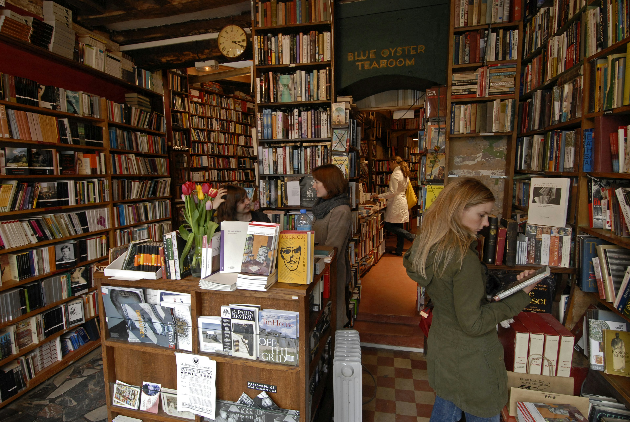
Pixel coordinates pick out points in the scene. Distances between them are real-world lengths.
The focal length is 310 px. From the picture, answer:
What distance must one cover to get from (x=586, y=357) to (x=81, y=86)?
15.7 ft

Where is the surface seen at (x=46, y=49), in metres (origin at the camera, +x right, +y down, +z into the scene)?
(-2.33, -1.39, 2.70)

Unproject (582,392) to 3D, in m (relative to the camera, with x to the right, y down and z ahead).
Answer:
(1.60, 1.08, 1.86)

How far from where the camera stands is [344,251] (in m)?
2.50

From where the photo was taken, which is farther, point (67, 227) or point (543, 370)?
point (67, 227)

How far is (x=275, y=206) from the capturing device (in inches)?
137

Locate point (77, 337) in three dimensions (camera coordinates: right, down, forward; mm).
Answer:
(-2225, 1182, 2920)

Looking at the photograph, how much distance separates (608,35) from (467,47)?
4.17 feet

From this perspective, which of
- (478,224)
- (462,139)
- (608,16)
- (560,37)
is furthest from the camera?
(462,139)

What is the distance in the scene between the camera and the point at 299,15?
122 inches

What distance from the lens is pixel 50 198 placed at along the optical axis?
8.82ft

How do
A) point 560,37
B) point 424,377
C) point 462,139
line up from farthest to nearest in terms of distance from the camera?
1. point 462,139
2. point 424,377
3. point 560,37

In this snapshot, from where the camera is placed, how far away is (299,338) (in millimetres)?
1409

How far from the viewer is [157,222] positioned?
13.6 feet

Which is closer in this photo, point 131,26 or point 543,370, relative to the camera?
point 543,370

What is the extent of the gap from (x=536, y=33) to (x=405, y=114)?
1343 millimetres

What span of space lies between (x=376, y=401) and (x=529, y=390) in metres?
1.01

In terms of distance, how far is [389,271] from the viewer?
4.65 m

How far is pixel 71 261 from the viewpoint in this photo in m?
2.85

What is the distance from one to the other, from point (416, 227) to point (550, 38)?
5466 mm

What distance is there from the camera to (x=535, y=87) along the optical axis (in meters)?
2.45

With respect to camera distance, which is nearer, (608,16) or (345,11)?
(608,16)

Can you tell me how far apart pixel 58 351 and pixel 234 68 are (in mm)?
4462
